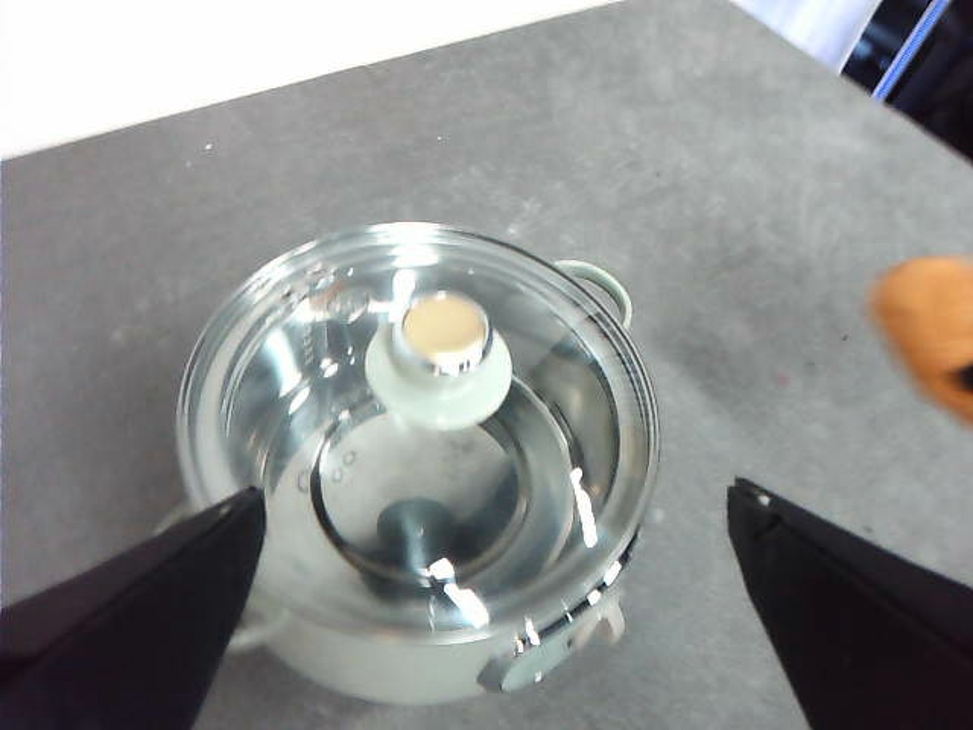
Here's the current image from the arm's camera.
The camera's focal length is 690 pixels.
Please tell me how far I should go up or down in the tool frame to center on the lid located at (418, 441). Down: 0.144 metres.
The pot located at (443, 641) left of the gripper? Yep.
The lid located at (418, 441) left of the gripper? Yep.
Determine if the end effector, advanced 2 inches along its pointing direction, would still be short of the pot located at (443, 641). Yep.
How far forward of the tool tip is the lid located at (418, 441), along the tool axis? 0.313 metres.
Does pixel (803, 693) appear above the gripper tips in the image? Nope.
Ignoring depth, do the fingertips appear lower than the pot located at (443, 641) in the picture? Nope.
